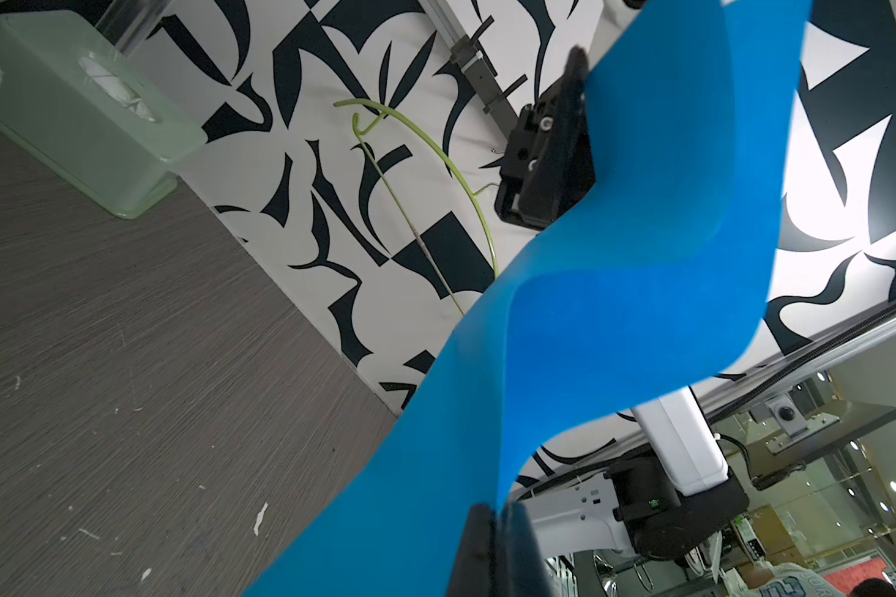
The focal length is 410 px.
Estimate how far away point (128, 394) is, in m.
0.423
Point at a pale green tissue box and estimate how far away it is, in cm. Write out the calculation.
Pixel: (75, 114)
Edges: (41, 161), (121, 53)
Apparent size = √((121 − 41)² + (161 − 53)²) = 134 px
Real size ≈ 15.6 cm
Distance from the camera = focal length × real size ÷ apparent size = 410 × 15.6 ÷ 134 = 47.7 cm
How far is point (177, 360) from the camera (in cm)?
48.3
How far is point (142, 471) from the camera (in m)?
0.400
